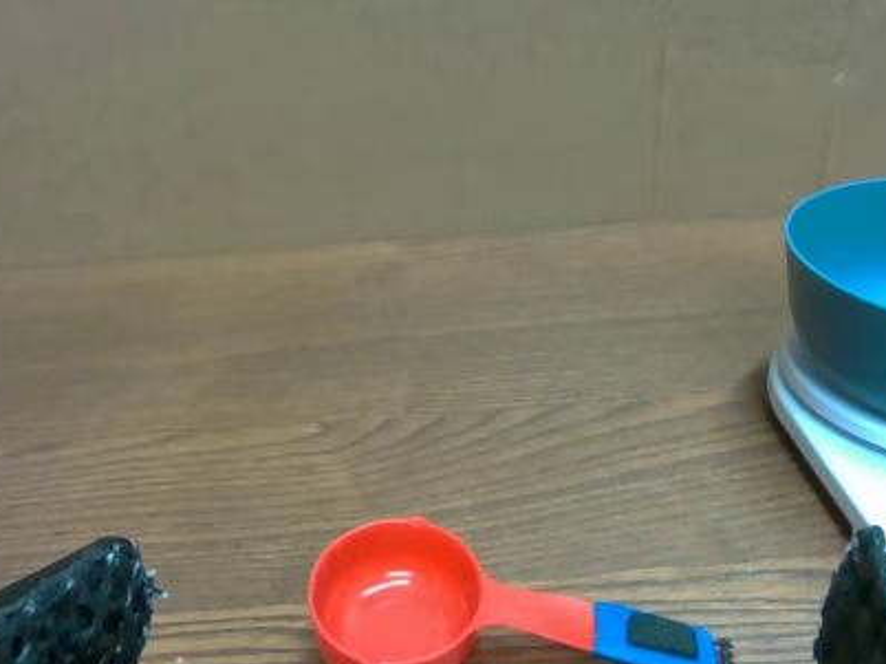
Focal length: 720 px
[request] Homework: given the wrist camera view, must the robot's hand move up or down to point directly at the scoop located at (404, 596)?
[reply] down
[request] Quick one: lateral offset from the jaws to the scoop located at (404, 596), in cm? Just the number. Use signs: + is left.
[reply] +3.6
[request] What forward distance along the tool axis separates the fingertips from the scoop located at (404, 596), in cm? Just the number.
[reply] 13.4
